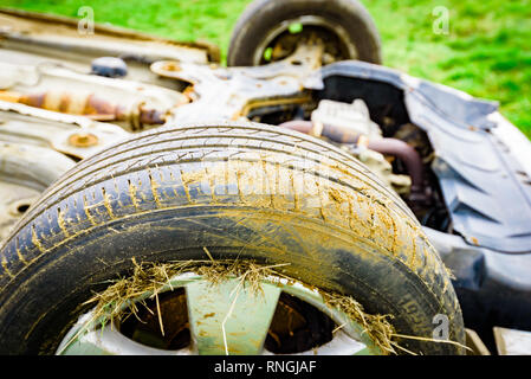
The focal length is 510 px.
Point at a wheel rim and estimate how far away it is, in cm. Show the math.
Position in the image: (225, 322)
Opposite edges: (66, 334), (357, 322)
Size in pixels = √((357 - 66)² + (334 - 322)²) = 291 px
Real size ≈ 37.0 cm
Distance from the camera = focal length · real size / size in pixels = 510 · 37.0 / 291 = 64.8 cm
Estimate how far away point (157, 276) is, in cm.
60.6
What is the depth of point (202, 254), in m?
0.600
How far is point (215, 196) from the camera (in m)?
0.582
